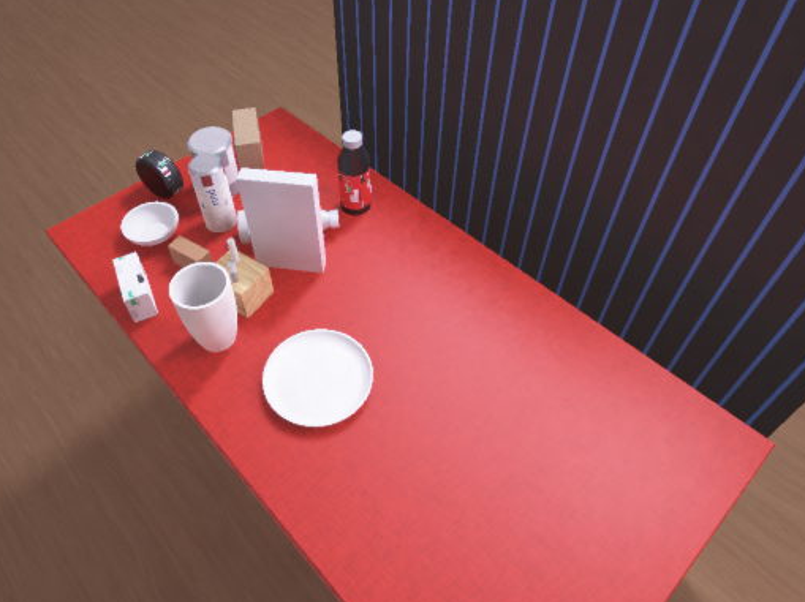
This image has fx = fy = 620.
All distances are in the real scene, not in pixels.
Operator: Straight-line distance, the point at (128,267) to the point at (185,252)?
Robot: 3 in
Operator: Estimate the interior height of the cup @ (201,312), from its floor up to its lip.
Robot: 4 in
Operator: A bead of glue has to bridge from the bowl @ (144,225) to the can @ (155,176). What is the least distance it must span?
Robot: 1 in
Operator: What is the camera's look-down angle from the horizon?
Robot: 53 deg
